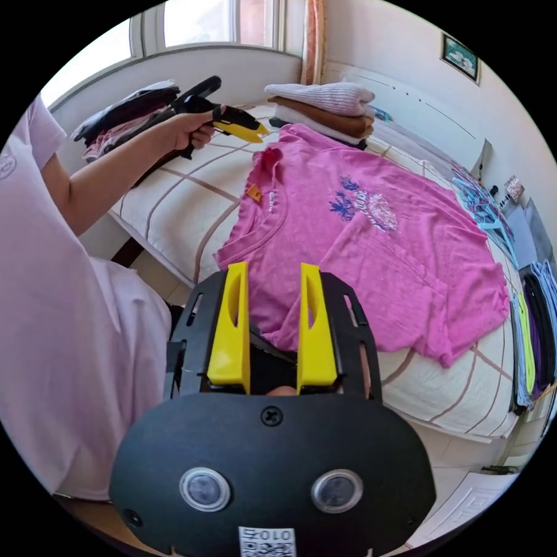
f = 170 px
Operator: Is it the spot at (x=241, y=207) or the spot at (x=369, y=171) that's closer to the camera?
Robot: spot at (x=241, y=207)
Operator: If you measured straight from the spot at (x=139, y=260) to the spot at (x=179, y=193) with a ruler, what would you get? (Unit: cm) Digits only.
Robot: 92.1
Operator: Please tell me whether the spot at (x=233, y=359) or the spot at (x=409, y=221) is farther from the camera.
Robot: spot at (x=409, y=221)
